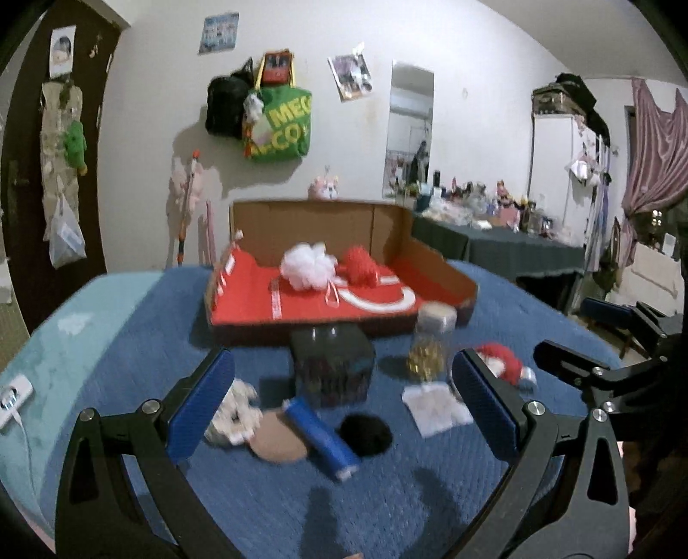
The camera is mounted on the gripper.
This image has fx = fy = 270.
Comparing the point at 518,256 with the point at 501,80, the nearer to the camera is the point at 518,256.
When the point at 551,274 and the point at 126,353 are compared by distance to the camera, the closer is the point at 126,353.
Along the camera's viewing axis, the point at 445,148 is 1.43 m out.
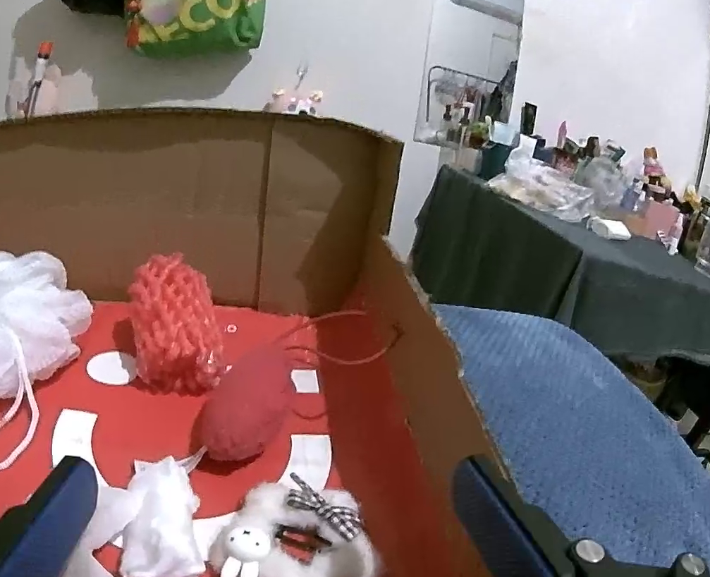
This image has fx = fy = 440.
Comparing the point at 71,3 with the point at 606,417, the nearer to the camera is the point at 606,417.
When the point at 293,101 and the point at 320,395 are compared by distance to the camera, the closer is the point at 320,395.
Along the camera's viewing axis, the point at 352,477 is 0.18 m out.
